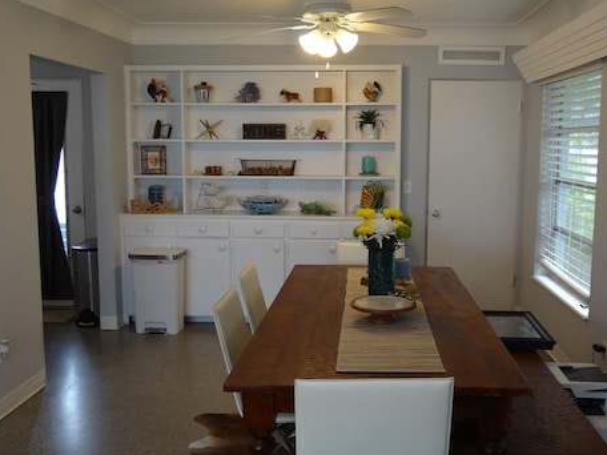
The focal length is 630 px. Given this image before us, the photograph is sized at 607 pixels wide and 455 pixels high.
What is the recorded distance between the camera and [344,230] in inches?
200

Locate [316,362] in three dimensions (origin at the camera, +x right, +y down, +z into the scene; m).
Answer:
(0.05, 0.47, 2.18)

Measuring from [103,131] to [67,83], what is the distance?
0.86 metres

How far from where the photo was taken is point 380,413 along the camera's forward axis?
1775 millimetres

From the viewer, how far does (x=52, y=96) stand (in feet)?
18.5

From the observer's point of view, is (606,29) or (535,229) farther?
(535,229)

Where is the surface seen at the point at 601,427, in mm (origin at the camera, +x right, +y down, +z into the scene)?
(1330, 897, 2724)

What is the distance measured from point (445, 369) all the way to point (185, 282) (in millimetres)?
3533

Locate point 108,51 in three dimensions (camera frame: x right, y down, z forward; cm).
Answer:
(-150, -137, 498)

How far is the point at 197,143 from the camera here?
5.56 m

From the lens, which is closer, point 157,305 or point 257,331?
point 257,331

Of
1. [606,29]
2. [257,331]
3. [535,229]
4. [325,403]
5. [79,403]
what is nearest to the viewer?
[325,403]

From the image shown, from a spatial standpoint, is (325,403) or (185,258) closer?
(325,403)

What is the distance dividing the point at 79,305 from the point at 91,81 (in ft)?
6.24

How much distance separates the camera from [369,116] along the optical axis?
5.21 metres

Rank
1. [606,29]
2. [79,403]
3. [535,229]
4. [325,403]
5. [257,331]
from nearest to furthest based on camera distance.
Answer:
1. [325,403]
2. [257,331]
3. [606,29]
4. [79,403]
5. [535,229]

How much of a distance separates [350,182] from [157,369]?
2.23m

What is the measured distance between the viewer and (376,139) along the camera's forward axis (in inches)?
208

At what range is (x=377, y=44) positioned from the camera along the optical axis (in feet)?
17.1

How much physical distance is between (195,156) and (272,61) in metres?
1.07

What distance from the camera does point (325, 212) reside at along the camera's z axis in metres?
5.26

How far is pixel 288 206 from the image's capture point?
18.2 feet

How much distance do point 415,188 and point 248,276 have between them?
2.42 meters
